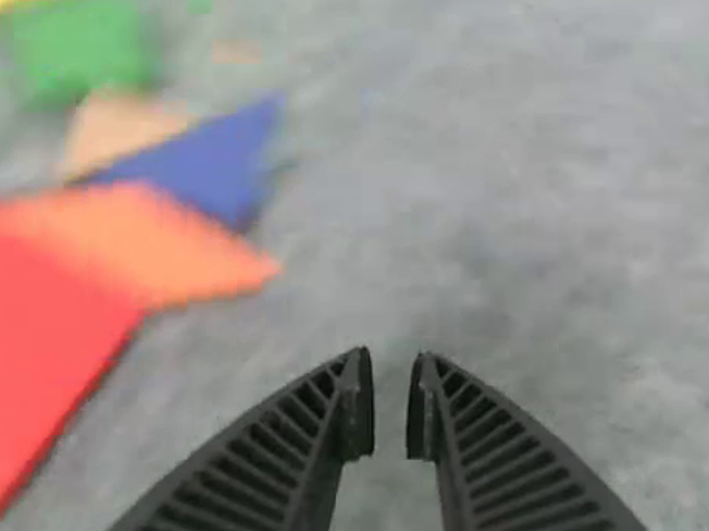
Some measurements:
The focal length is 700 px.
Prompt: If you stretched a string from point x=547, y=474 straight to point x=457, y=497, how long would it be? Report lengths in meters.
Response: 0.012 m

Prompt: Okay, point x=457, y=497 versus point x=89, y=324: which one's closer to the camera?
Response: point x=457, y=497

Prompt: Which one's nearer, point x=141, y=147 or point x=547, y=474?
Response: point x=547, y=474

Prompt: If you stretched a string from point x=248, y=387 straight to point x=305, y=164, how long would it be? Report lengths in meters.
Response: 0.074 m

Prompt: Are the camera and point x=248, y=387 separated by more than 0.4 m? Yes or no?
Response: no

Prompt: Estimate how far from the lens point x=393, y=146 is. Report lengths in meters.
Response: 0.240 m

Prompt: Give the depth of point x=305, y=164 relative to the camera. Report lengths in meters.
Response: 0.229 m

